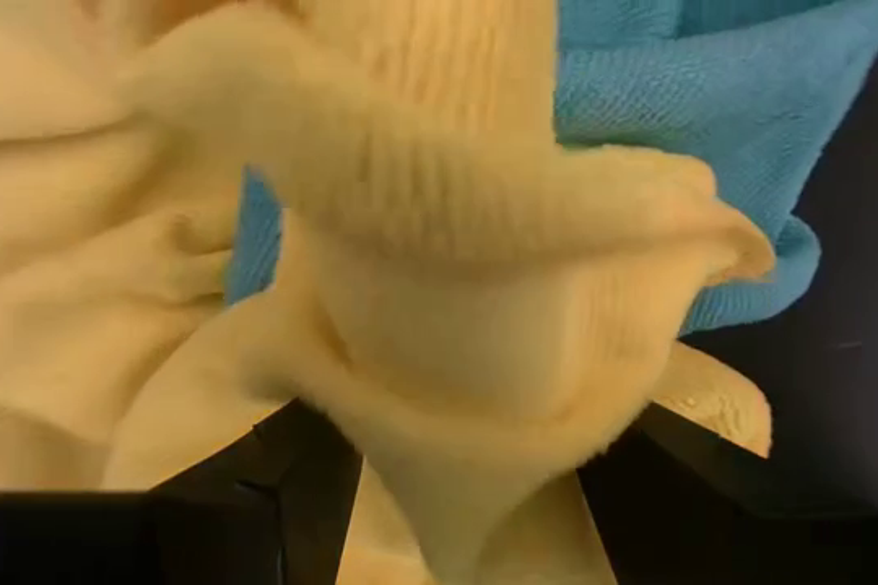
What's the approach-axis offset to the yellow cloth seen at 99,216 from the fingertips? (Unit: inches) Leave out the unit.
0.5
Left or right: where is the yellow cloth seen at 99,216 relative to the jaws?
left
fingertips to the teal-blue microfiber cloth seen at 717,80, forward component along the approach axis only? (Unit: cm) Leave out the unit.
1.0
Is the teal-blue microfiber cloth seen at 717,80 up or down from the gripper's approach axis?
up
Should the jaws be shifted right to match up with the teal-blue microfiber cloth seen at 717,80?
yes
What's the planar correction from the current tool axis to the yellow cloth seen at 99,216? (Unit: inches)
left 3.1, then up 1.3
